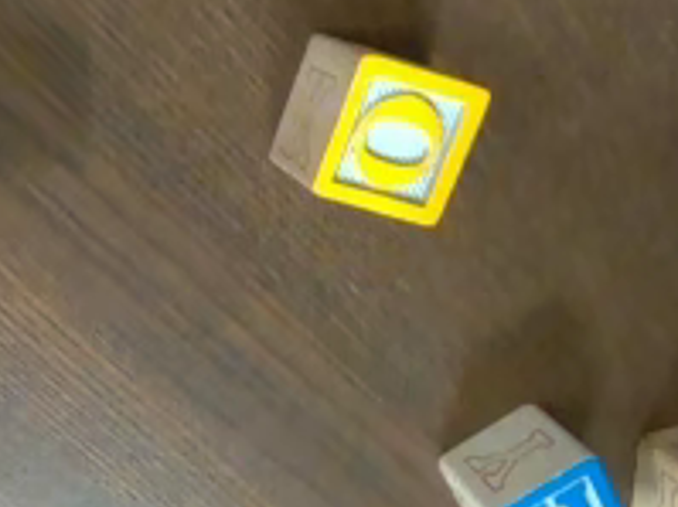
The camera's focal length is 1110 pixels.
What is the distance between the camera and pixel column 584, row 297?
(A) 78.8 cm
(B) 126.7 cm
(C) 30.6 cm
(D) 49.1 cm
(C) 30.6 cm
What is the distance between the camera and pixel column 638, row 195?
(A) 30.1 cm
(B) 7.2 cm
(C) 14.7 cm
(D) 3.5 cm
(A) 30.1 cm
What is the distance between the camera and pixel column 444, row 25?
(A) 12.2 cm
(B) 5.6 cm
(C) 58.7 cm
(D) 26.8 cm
(D) 26.8 cm
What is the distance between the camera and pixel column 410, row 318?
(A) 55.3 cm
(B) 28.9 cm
(B) 28.9 cm
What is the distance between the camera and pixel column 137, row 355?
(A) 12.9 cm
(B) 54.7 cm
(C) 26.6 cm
(C) 26.6 cm
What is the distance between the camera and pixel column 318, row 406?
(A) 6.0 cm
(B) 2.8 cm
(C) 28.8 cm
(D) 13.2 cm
(C) 28.8 cm
